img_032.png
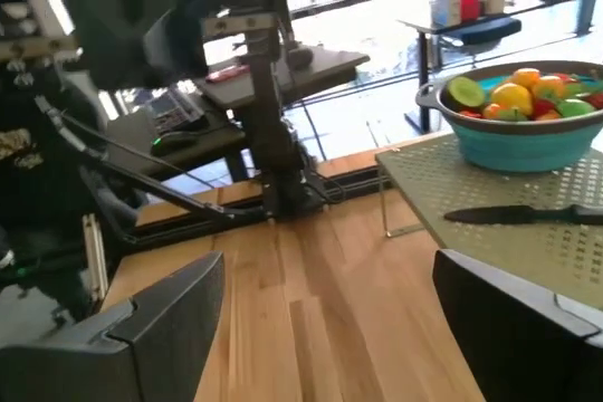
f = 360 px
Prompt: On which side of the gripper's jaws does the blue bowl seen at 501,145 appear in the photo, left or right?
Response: Right

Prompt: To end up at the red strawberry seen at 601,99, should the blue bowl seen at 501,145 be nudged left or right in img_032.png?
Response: Right

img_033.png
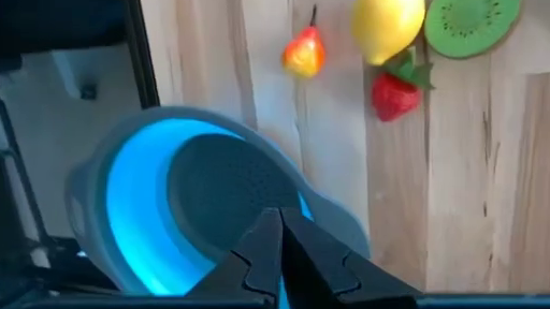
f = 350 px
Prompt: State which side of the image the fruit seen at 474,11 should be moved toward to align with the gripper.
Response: Left

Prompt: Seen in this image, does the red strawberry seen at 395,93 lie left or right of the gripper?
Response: Right

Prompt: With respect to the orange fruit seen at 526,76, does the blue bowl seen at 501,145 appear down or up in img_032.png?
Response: Down

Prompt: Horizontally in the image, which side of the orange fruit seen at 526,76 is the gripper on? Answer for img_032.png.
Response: Left

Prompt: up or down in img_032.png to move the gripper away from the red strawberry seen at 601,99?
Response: Down

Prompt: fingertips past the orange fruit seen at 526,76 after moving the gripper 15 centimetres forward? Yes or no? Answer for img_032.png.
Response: No

